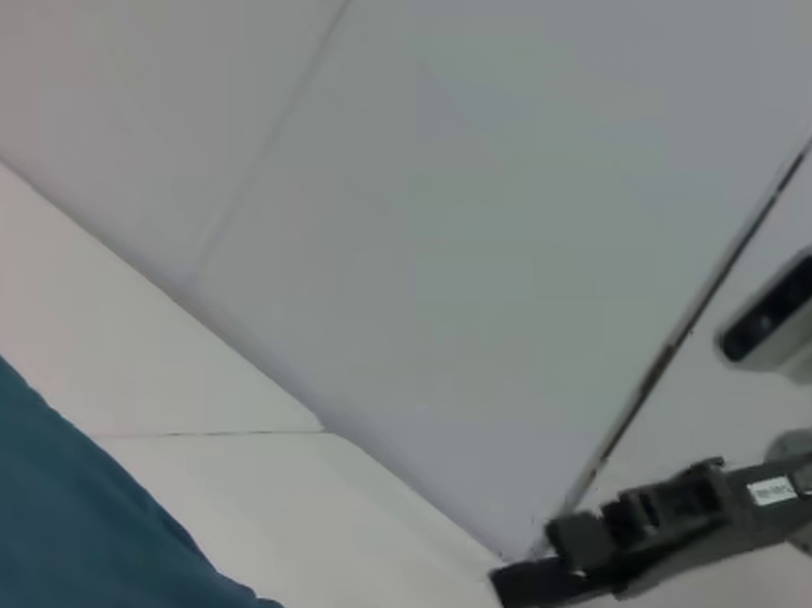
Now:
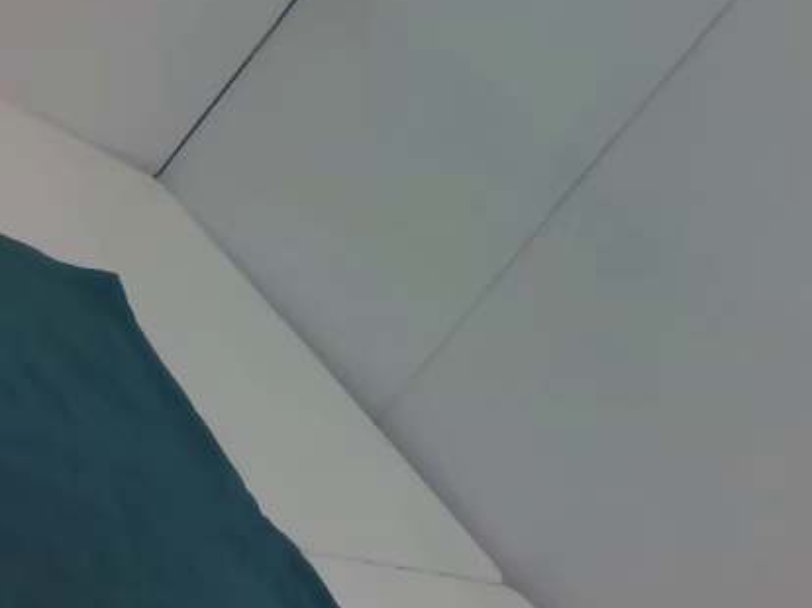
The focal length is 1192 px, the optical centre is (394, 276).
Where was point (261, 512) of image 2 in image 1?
[49, 407]
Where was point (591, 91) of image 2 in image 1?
out of view
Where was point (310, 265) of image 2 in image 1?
[80, 151]
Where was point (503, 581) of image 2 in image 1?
[323, 428]
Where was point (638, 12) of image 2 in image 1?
out of view
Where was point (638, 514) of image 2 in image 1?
[440, 339]
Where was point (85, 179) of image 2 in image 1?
out of view
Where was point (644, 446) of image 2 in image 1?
[436, 273]
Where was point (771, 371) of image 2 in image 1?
[543, 180]
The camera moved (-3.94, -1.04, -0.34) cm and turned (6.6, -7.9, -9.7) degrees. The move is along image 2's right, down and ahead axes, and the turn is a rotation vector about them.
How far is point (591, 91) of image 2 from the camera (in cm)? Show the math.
Match in image 1: out of view, so can't triangulate
Depth by eye ≈ 99.7 cm
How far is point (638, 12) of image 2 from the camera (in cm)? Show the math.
Match in image 1: out of view, so can't triangulate
Depth by eye ≈ 98.6 cm
